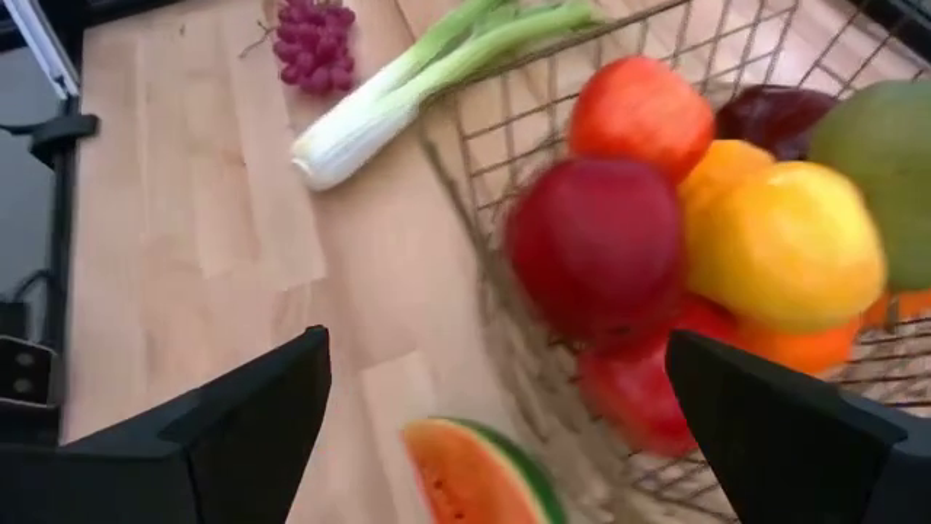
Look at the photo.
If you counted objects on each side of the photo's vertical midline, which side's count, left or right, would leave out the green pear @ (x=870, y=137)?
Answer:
left
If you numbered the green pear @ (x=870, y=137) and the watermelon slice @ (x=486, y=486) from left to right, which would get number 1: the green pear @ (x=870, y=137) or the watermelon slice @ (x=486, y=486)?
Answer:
the watermelon slice
